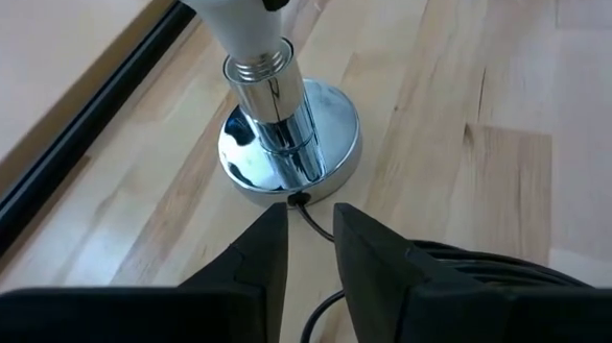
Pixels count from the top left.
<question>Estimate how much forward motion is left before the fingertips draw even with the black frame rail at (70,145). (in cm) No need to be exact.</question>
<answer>17 cm.</answer>
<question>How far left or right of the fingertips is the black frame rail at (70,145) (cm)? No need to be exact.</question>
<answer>Left: 19 cm.</answer>
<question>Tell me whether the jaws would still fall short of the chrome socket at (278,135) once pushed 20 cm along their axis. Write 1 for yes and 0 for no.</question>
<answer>0</answer>
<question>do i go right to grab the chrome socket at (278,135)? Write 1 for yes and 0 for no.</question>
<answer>0</answer>
